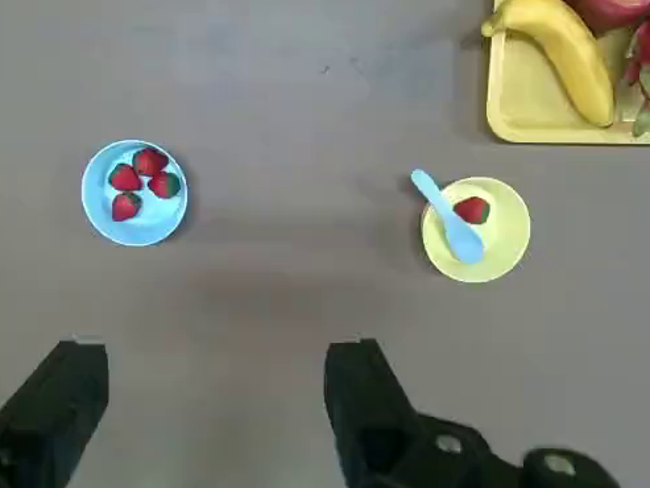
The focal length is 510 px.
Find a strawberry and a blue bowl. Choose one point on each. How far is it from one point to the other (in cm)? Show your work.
Strawberry: at (165, 185), depth ≈ 57.3 cm
Blue bowl: at (160, 216), depth ≈ 60.2 cm
Gap across the image ≈ 3.9 cm
Depth gap = 60.2 - 57.3 = 2.9 cm
Total distance = sqrt(gap across the image^2 + depth gap^2) = sqrt(3.9^2 + 2.9^2) = 4.9 cm
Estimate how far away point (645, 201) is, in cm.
59.7
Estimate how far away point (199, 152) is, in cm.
60.4
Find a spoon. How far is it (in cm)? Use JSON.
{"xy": [464, 243], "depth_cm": 57.1}
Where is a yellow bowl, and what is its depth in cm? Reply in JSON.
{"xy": [505, 231], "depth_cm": 57.9}
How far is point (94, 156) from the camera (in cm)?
60.9
